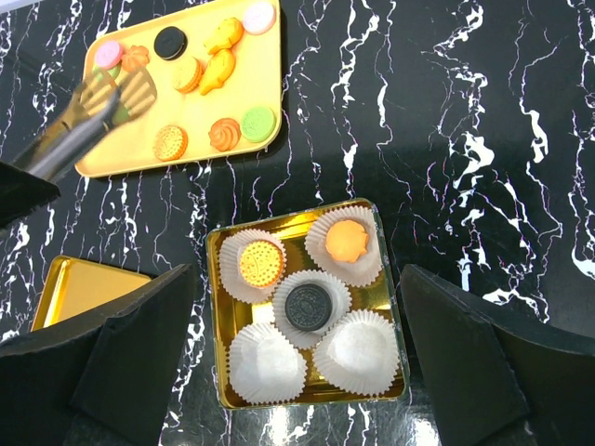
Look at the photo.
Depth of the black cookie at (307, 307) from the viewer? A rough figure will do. It's roughly 36 centimetres from the lens.
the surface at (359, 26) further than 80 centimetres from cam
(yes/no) No
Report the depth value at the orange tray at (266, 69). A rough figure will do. Somewhere near 44 centimetres.
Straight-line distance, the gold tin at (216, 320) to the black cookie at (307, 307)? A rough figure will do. Just about 9 centimetres.
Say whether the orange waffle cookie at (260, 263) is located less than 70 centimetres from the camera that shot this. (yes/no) Yes
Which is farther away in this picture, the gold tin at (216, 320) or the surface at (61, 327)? It would be the gold tin at (216, 320).
